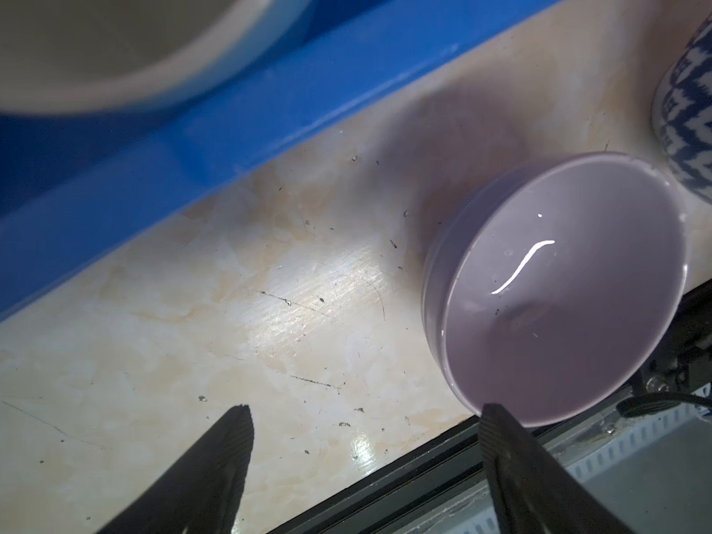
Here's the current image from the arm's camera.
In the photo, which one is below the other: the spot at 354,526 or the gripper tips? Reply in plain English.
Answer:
In the photo, the spot at 354,526 is below the gripper tips.
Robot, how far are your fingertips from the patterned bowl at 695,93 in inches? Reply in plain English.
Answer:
It measures 7.7 inches.
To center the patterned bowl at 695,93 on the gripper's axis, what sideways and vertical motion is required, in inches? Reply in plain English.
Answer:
Go 6.0 inches right and 3.5 inches up.
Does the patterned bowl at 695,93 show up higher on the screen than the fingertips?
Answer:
Yes.
